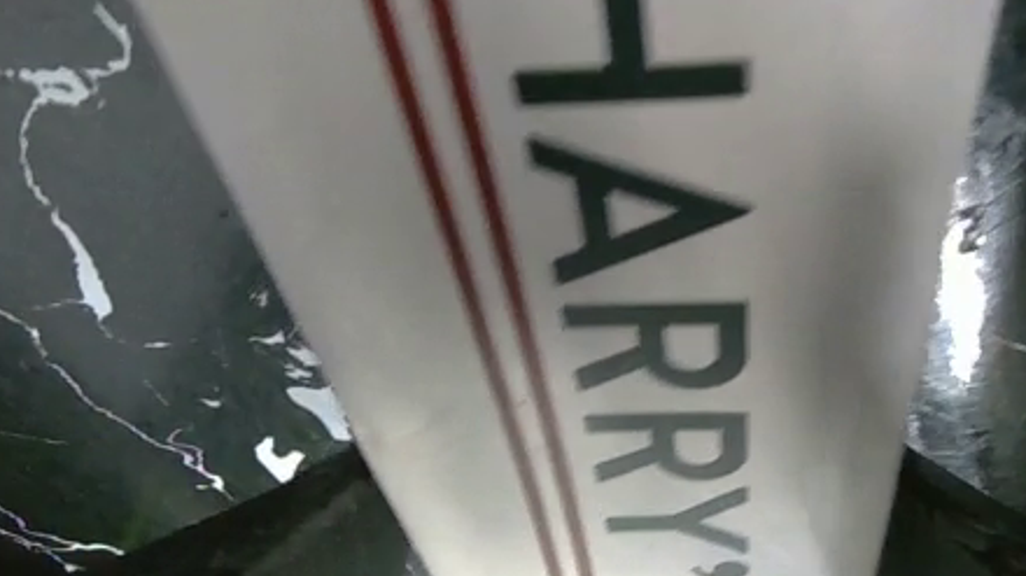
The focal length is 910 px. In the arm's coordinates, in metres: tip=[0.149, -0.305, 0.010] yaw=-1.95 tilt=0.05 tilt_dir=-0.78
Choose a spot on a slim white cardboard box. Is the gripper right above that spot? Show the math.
Slim white cardboard box: pixel (574, 66)
Going straight down, the gripper lands at: (630, 448)
Offset right in the picture ~ -0.003 m
Offset up in the picture ~ 0.089 m
Picture right, in the arm's axes = (cos(yaw), sin(yaw)) = (cos(-1.95), sin(-1.95)) = (-0.370, -0.929)
Picture up, in the arm's axes = (-sin(yaw), cos(yaw)) = (0.929, -0.370)
Move = offset right * picture right + offset up * picture up = -0.003 * (-0.370, -0.929) + 0.089 * (0.929, -0.370) = (0.084, -0.030) m
New position = tip + move = (0.149, -0.305) + (0.084, -0.030) = (0.233, -0.335) m
Distance to move = sqrt(0.084**2 + (-0.030)**2) = 0.089 m
Lined up (within 0.02 m)? 0.089 >= 0.02, so no
